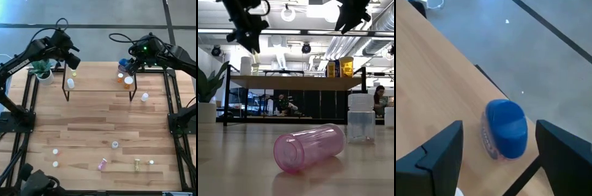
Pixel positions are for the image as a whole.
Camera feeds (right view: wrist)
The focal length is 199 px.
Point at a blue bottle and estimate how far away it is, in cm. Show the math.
Position in the image: (504, 129)
Endpoints: (504, 99), (504, 160)
Apparent size = 160 - 99 = 61 px
Actual size ≈ 6.8 cm
Depth = focal length · actual size / apparent size = 199 · 6.8 / 61 = 22.2 cm
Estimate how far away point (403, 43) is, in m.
0.345
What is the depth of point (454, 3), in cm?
185.4
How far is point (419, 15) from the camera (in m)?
0.378
